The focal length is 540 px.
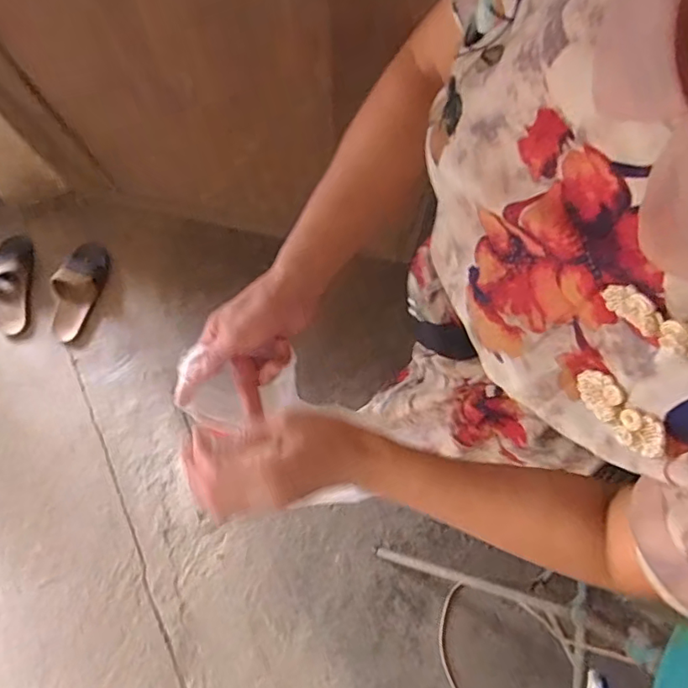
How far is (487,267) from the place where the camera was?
298 mm

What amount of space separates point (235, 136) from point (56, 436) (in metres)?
0.82

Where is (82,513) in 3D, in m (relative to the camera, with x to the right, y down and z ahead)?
(-0.608, 0.395, 1.248)

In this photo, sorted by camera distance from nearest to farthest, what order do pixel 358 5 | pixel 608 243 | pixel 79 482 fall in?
pixel 608 243
pixel 358 5
pixel 79 482

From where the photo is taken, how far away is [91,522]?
48.95 inches

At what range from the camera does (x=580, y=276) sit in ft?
0.79

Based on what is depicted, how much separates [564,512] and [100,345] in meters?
1.25

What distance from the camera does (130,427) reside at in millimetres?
1303

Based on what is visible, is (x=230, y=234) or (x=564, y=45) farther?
(x=230, y=234)

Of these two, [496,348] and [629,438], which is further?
[496,348]

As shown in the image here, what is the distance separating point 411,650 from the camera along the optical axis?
120.6cm

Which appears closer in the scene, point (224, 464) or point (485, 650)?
point (224, 464)

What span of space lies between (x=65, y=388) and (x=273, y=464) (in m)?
1.09

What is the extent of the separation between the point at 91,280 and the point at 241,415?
1.01 metres

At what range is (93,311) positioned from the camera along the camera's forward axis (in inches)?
53.69

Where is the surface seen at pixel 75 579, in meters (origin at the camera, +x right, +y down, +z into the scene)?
(-0.607, 0.531, 1.211)

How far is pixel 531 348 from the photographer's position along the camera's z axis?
0.28m

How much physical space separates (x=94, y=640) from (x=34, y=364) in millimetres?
651

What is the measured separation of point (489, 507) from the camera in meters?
0.39

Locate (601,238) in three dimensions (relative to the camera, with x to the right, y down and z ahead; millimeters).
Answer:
(106, -43, 223)

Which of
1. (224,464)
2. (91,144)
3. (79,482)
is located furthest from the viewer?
(79,482)

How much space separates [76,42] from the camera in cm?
84.1

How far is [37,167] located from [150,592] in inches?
40.63
